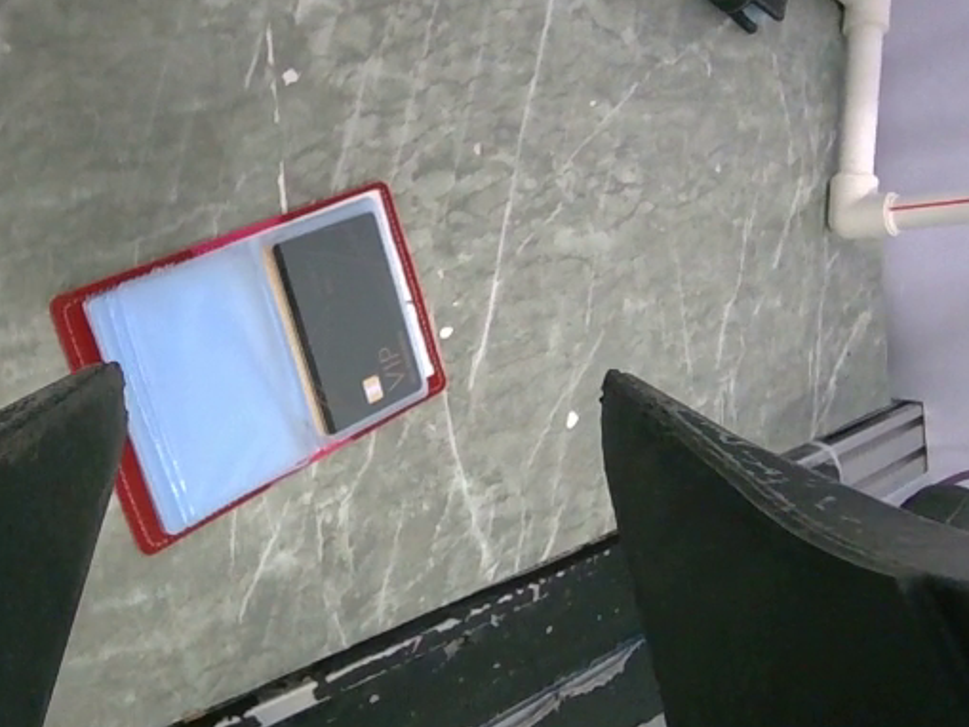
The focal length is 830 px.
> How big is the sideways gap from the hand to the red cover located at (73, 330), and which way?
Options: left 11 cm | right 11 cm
left 11 cm
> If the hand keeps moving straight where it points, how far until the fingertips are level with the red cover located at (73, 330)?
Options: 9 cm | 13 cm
9 cm
